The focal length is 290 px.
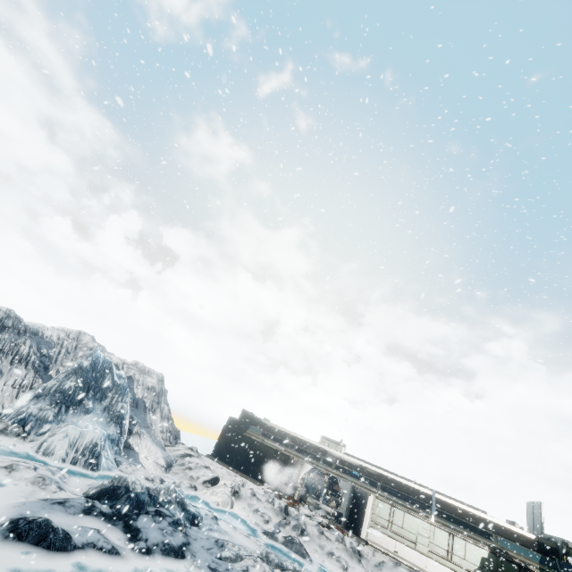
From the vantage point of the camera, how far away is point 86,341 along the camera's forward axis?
2388cm

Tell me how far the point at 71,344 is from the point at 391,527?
27.3 meters

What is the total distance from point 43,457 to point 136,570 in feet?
26.7

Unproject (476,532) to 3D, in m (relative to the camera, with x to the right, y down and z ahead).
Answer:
(15.25, 19.68, 22.86)

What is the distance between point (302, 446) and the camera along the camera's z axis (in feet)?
86.1

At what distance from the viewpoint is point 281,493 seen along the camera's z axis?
22375mm

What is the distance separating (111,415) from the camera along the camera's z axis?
19.5m

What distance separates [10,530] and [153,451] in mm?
13782

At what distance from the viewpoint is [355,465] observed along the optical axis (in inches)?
961

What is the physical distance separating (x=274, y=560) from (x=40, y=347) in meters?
20.1

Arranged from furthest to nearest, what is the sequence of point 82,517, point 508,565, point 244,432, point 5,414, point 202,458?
point 244,432 → point 202,458 → point 508,565 → point 5,414 → point 82,517

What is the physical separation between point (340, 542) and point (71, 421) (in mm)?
17699

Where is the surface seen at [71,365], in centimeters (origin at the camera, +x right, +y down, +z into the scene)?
(-1510, 562, 2009)

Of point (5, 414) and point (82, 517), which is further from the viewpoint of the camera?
point (5, 414)

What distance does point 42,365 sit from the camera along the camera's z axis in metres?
19.5

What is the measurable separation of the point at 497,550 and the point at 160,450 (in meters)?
22.8

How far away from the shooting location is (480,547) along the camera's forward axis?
695 inches

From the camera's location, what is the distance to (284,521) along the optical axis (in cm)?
1797

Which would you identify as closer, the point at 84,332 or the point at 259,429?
the point at 84,332

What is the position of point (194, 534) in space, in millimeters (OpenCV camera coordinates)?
(-3879, 10501, 12109)

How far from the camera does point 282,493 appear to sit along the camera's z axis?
2236 centimetres

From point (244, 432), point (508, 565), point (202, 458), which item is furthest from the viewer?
point (244, 432)

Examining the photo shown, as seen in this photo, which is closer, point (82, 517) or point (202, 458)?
point (82, 517)
